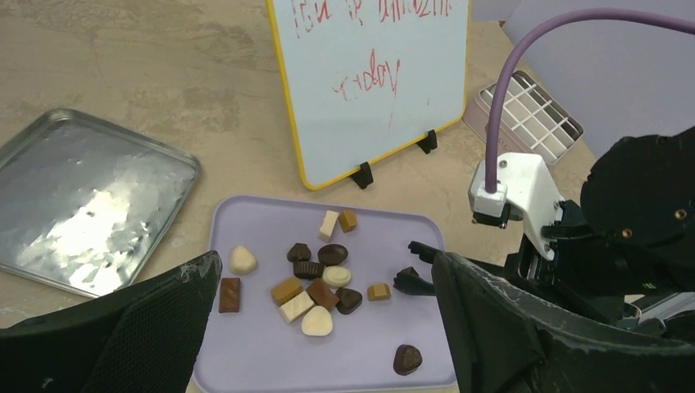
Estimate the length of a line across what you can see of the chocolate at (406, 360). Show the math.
Real size ≈ 3.1 cm
Edge pixels: (394, 360), (421, 360)
Size in pixels = 421 − 394 = 27 px
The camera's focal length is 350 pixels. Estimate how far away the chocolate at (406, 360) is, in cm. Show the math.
Distance = focal length × real size ÷ size in pixels = 350 × 3.1 ÷ 27 = 40.2 cm
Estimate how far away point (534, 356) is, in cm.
7.7
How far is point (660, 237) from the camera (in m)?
0.16
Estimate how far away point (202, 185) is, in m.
0.43
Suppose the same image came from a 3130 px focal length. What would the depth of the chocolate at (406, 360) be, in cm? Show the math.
Distance = focal length × real size ÷ size in pixels = 3130 × 3.1 ÷ 27 = 359.4 cm
